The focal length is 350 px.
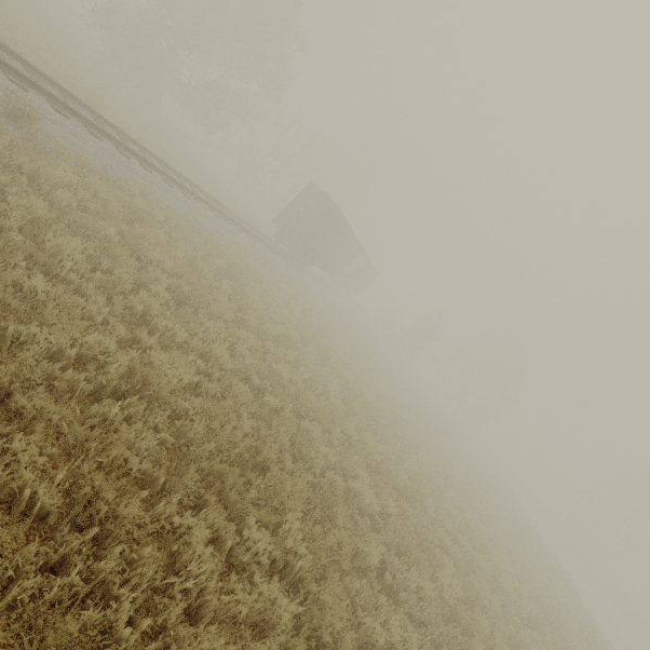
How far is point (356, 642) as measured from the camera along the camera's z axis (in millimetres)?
4589

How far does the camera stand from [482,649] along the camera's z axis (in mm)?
6541

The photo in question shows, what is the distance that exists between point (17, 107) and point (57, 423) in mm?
7122

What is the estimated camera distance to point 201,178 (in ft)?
74.3

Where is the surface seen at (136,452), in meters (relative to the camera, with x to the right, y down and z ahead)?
(-2.18, 1.48, 4.00)

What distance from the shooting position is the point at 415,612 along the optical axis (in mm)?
6412

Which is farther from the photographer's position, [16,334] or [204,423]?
[204,423]

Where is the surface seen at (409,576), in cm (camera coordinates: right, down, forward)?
(153, 452, 629)

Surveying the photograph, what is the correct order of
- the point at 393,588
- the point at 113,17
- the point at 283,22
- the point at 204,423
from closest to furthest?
1. the point at 204,423
2. the point at 393,588
3. the point at 113,17
4. the point at 283,22

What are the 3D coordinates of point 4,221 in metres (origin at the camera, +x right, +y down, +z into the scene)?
(-4.82, -1.55, 5.14)

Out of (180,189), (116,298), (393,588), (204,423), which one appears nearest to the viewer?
(204,423)

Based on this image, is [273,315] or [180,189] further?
[180,189]

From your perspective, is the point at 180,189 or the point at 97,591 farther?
the point at 180,189

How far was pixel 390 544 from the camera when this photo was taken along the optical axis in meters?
7.07

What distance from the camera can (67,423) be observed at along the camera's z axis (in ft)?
12.8

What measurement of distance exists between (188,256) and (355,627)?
9.23 meters

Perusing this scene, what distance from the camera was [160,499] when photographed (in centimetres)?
414

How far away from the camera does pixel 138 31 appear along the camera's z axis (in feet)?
73.0
